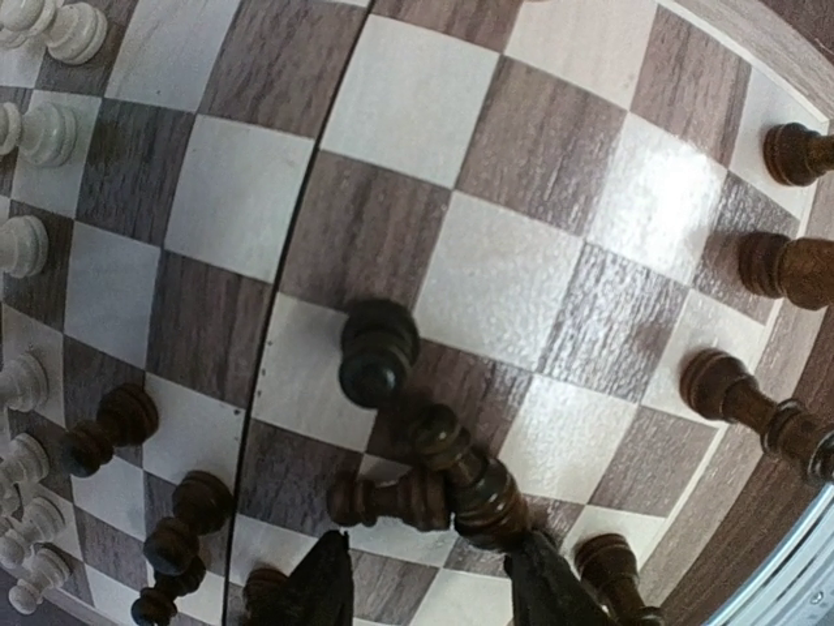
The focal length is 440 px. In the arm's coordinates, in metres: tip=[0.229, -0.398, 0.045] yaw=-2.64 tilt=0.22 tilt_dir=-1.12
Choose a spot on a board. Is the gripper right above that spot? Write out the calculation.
Board: pixel (495, 274)
Spot straight below the gripper: (433, 525)
Error right in the picture ≈ 0.012 m
Error up in the picture ≈ 0.063 m
Picture right, in the arm's axes = (cos(yaw), sin(yaw)) = (cos(-2.64), sin(-2.64)) = (-0.877, -0.481)
Picture up, in the arm's axes = (-sin(yaw), cos(yaw)) = (0.481, -0.877)
Move = error right × picture right + error up × picture up = 0.012 × (-0.877, -0.481) + 0.063 × (0.481, -0.877) = (0.020, -0.061) m
Goal = tip + move = (0.229, -0.398) + (0.020, -0.061) = (0.249, -0.459) m
Length of the move = √(0.020² + (-0.061)²) = 0.064 m
Lined up (within 0.02 m)? 0.064 ≥ 0.02, so no
